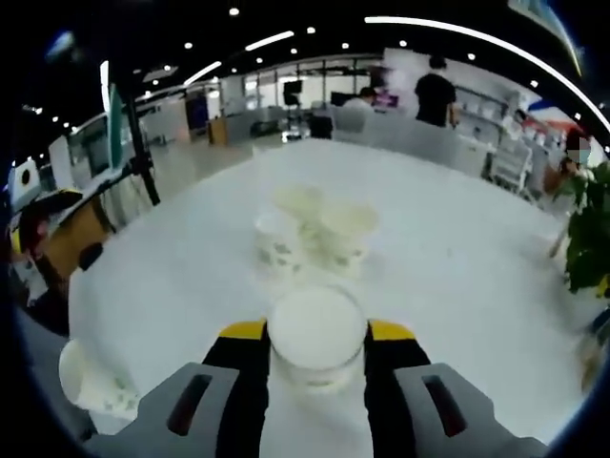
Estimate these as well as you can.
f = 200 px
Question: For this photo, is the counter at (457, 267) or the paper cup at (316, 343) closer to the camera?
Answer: The paper cup is closer.

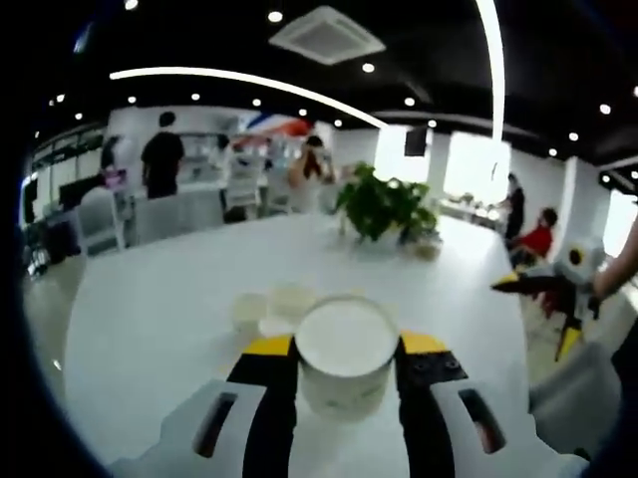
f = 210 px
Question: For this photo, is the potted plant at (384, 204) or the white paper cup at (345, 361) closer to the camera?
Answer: The white paper cup is closer.

